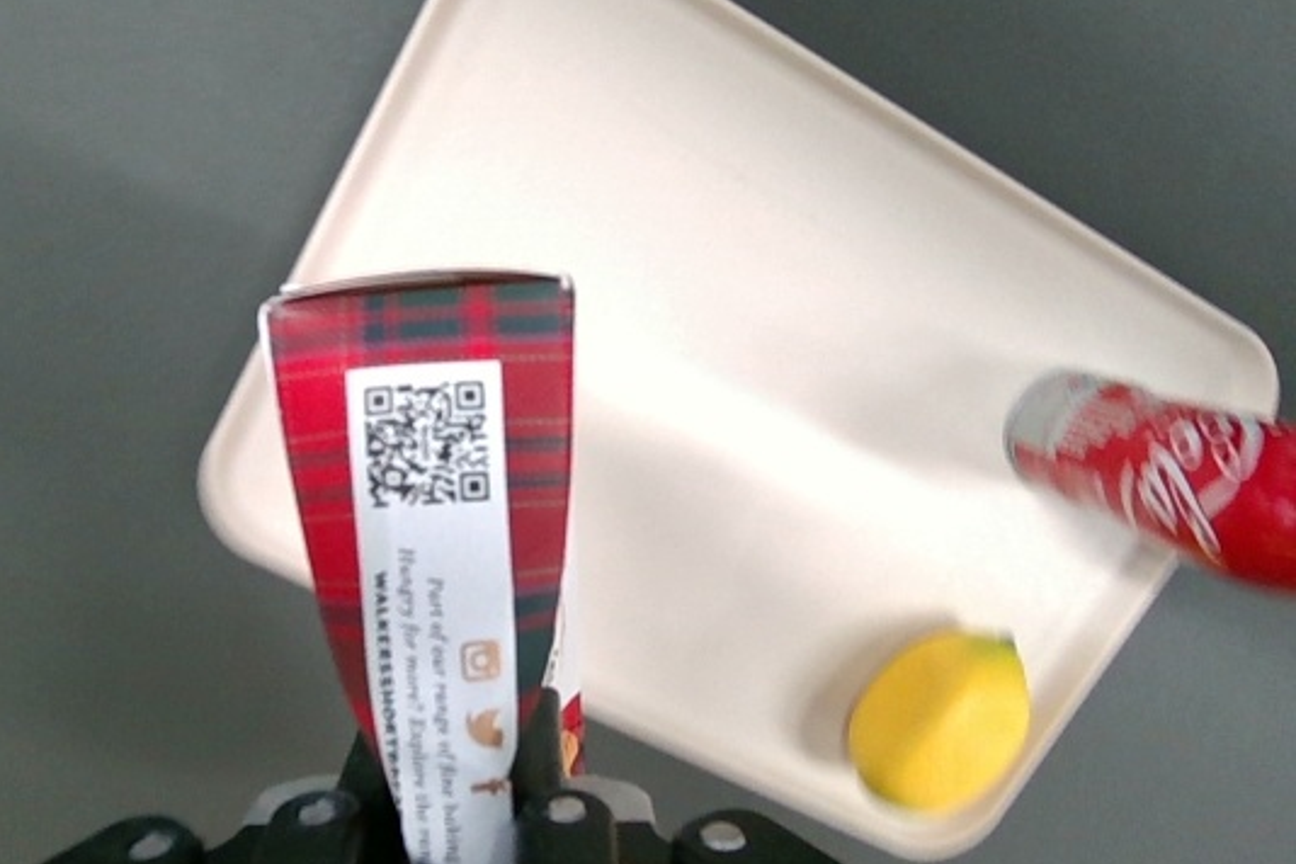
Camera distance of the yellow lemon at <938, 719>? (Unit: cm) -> Depth: 37.5cm.
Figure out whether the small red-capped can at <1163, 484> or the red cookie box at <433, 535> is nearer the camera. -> The nearer one is the red cookie box.
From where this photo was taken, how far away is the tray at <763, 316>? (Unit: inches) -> The tray at <763, 316> sits about 14.6in away.
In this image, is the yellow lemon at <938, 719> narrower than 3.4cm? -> no
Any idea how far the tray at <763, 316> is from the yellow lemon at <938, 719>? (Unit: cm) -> It comes to 17.6cm.
